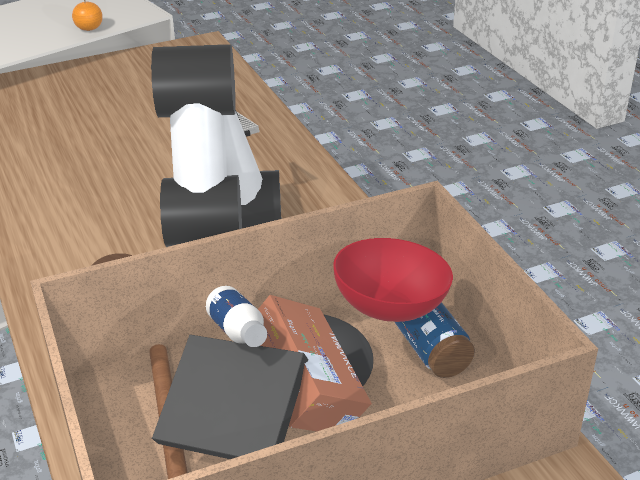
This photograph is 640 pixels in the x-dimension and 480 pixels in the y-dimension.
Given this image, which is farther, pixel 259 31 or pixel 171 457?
pixel 259 31

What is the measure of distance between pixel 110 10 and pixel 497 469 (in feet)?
5.004

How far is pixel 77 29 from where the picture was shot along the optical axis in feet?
7.073

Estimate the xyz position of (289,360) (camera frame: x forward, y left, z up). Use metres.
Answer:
(1.159, 0.037, -0.147)

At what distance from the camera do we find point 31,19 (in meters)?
2.205

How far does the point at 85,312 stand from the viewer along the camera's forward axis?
128.8cm

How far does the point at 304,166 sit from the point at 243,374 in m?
0.685

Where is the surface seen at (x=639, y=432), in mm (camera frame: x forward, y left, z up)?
(2040, -687, -414)

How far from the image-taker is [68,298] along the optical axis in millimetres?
1265

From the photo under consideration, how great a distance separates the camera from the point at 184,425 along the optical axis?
1153mm

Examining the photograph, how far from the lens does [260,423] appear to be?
3.697 feet

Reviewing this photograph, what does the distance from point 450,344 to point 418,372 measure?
3.11 inches

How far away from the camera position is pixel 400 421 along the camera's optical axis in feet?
3.446

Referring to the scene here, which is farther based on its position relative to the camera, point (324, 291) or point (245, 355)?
point (324, 291)

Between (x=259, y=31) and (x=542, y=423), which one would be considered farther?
(x=259, y=31)

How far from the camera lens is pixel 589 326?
2316 millimetres

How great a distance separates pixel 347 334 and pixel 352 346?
0.075ft

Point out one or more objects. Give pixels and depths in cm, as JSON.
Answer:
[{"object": "bowl", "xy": [392, 278], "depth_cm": 137.3}, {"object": "jar", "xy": [439, 342], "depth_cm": 128.3}]
